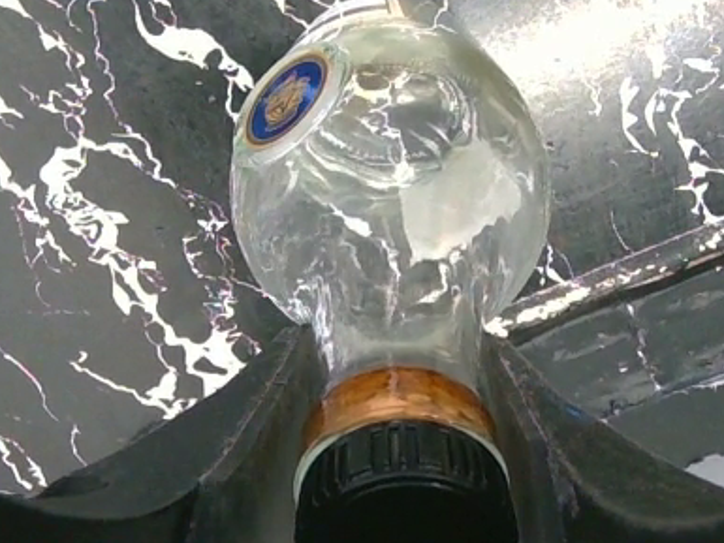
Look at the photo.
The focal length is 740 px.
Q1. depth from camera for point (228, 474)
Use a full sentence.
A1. Looking through the camera, point (228, 474) is about 0.079m away.

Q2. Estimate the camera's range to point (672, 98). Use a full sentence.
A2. From the lens, point (672, 98) is about 0.320m away.

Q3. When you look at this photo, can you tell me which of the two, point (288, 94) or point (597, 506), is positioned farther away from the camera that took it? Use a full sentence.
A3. Between point (288, 94) and point (597, 506), the one lying at greater depth is point (288, 94).

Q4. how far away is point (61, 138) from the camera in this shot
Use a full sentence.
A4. Along the camera's viewing axis, point (61, 138) is 0.328m out.

